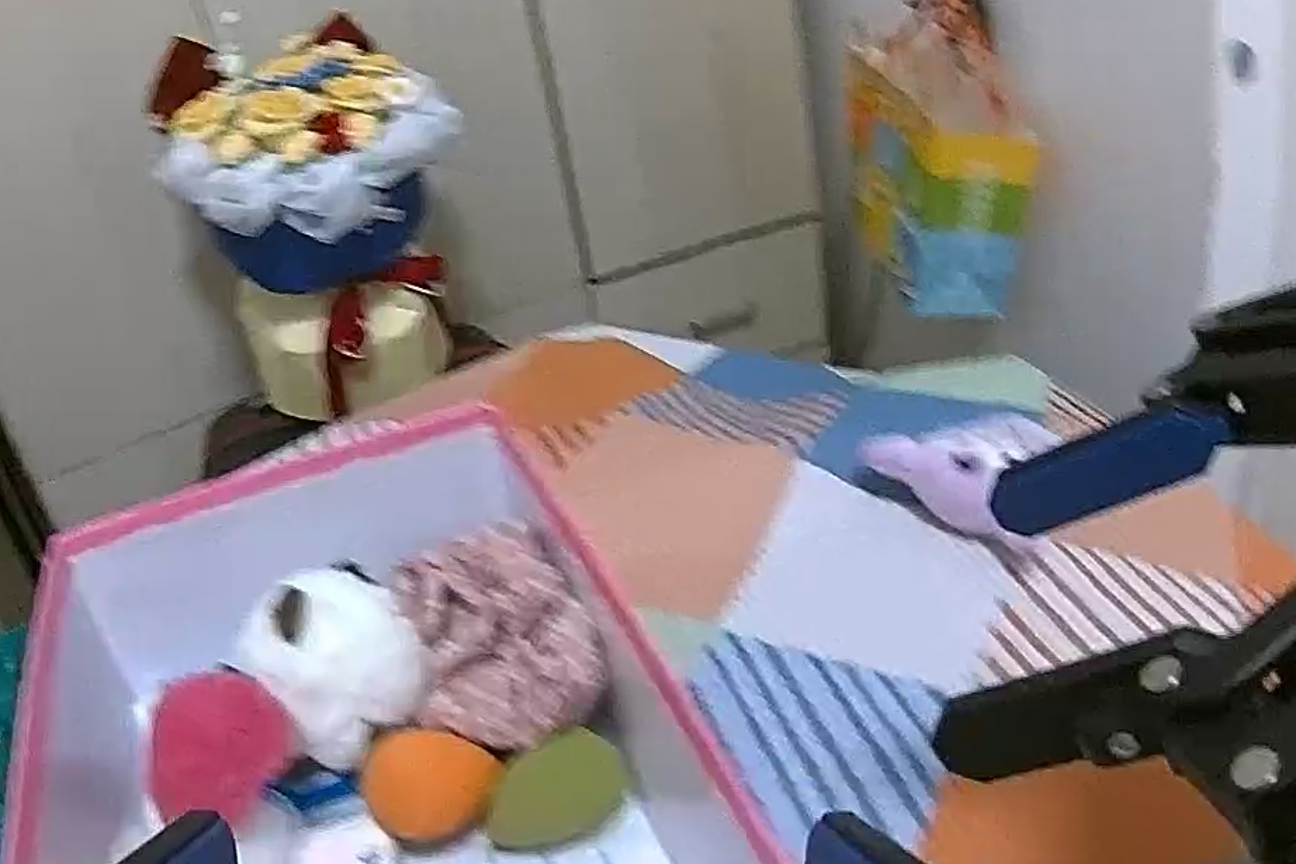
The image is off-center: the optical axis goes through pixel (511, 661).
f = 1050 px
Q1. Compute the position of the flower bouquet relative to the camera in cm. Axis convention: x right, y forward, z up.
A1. (-16.4, 79.7, 34.9)

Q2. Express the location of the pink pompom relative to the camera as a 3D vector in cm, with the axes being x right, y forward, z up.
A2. (-9.9, 34.2, -5.7)

